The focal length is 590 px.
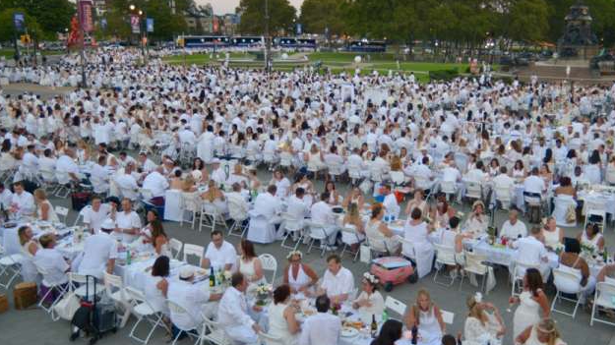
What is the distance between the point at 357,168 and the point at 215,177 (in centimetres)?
389

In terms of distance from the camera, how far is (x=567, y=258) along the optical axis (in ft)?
29.1

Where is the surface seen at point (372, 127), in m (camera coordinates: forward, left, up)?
(20.51, -2.30, 1.56)

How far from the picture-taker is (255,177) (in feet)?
48.0

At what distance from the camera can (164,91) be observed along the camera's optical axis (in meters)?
35.3

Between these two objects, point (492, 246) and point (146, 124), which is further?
point (146, 124)

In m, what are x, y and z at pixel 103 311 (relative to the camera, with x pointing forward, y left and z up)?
(8.97, 2.88, -2.01)

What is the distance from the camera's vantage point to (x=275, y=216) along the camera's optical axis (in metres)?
12.7

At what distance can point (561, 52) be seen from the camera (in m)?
51.1

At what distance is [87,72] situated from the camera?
49206 mm

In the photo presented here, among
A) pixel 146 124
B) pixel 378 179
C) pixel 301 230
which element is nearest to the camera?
pixel 301 230

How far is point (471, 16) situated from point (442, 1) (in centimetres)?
429

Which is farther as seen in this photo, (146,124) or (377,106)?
(377,106)

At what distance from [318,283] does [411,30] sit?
69227 millimetres

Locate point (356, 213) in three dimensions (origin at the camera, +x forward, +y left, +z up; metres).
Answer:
(11.56, -0.99, -0.81)

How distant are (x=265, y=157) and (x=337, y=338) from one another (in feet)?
40.0

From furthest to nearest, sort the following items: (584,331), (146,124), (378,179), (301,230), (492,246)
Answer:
(146,124), (378,179), (301,230), (492,246), (584,331)

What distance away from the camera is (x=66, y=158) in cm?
1637

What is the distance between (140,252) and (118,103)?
19.1 metres

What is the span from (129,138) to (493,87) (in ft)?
76.9

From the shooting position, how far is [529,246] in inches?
370

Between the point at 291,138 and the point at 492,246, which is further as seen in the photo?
the point at 291,138

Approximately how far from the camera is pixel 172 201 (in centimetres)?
1451
